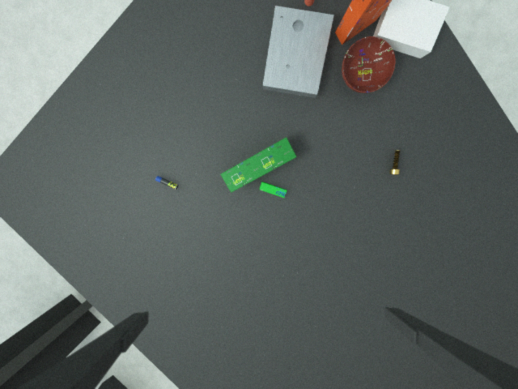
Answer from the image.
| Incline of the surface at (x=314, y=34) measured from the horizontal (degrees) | 0 |
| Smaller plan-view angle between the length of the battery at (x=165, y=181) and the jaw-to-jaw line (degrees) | 24 |
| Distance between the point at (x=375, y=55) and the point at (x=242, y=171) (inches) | 11.7 |
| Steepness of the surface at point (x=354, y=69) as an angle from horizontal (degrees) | 0 |
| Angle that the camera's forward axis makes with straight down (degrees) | 12 |
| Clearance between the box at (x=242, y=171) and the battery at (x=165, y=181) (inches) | 3.9 |
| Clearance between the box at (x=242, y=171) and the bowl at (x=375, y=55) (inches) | 5.2 |
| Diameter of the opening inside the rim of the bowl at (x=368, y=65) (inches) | 3.2 |
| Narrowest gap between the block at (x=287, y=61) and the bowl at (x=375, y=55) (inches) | 1.1 |
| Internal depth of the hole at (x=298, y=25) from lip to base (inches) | 0.3 |
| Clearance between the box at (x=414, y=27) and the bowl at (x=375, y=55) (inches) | 0.2 |
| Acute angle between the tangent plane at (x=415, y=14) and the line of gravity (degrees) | 90 |
